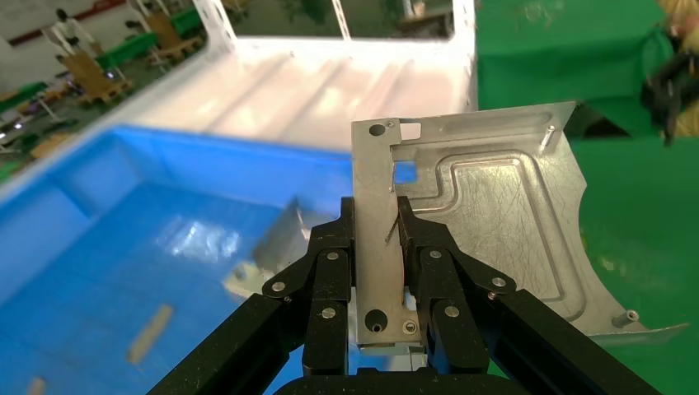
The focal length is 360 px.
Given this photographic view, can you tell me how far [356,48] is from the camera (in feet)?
2.379
